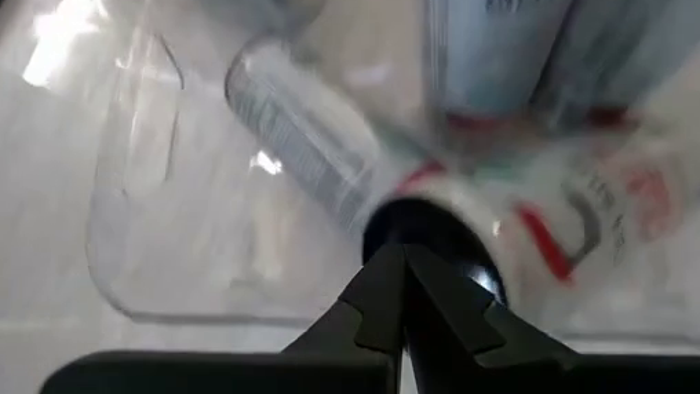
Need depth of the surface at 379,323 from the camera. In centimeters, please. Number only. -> 6.6
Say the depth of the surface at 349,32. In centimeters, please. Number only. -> 28.8
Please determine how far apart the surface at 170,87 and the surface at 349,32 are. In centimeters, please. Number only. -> 12.6
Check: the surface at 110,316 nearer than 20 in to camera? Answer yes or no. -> Yes.
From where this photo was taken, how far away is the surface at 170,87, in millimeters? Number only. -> 302
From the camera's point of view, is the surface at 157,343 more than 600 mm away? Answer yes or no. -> No.
